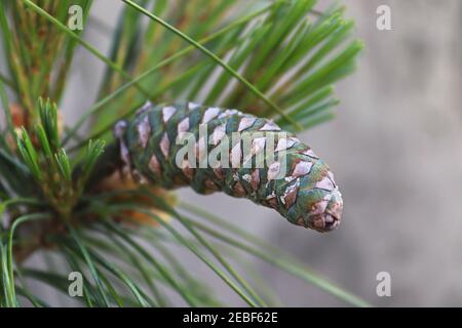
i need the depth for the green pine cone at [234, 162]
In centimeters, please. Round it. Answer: 35 cm
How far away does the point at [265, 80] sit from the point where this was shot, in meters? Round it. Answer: 0.42 m
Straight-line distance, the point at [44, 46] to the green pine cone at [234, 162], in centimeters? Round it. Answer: 11 cm
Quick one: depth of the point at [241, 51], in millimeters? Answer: 416 mm
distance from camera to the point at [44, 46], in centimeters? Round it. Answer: 41 cm
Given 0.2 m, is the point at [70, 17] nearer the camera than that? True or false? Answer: False
